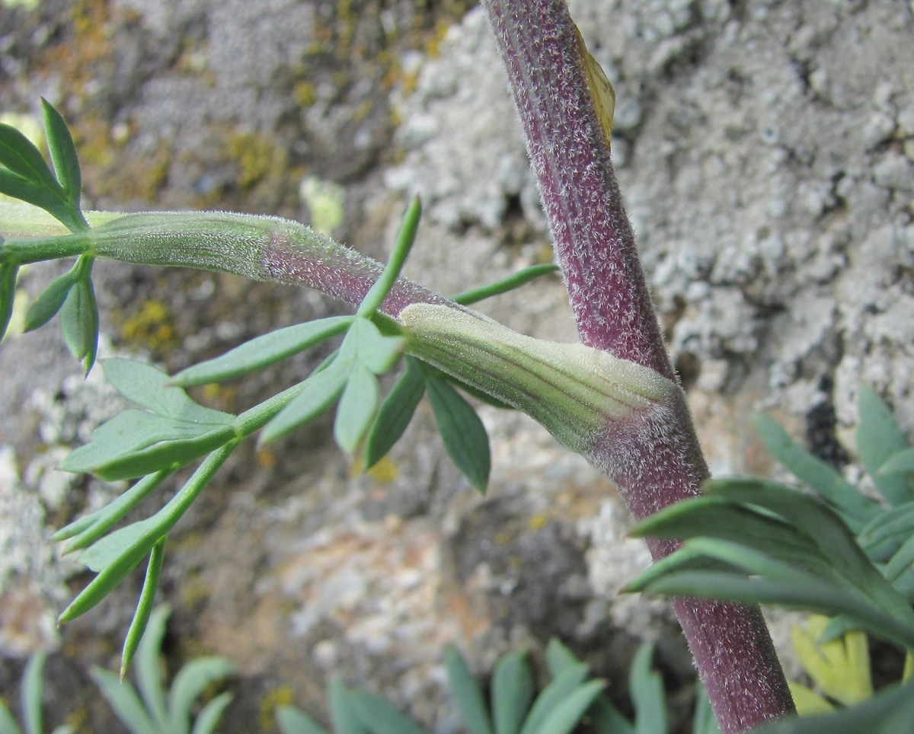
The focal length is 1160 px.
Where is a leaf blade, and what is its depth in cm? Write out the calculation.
Position in the image: (461, 432)
Opposite edges: (435, 378), (484, 491)
Apparent size = √((484 − 435)² + (491 − 378)²) = 123 px
Actual size ≈ 1.2 cm
Depth = focal length × actual size / apparent size = 1160 × 1.2 / 123 = 11.3 cm
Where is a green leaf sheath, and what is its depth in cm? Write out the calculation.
Position in the image: (535, 373)
Opposite edges: (401, 318), (650, 409)
Apparent size = √((650 − 401)² + (409 − 318)²) = 265 px
Actual size ≈ 2.0 cm
Depth = focal length × actual size / apparent size = 1160 × 2.0 / 265 = 8.8 cm
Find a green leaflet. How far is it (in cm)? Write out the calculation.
Position in the image: (263, 351)
Opposite edges: (174, 384), (351, 318)
Apparent size = √((351 − 174)² + (384 − 318)²) = 189 px
Actual size ≈ 1.3 cm
Depth = focal length × actual size / apparent size = 1160 × 1.3 / 189 = 8.0 cm
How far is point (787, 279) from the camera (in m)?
0.135
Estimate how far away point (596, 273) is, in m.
0.093
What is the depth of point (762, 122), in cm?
13.5
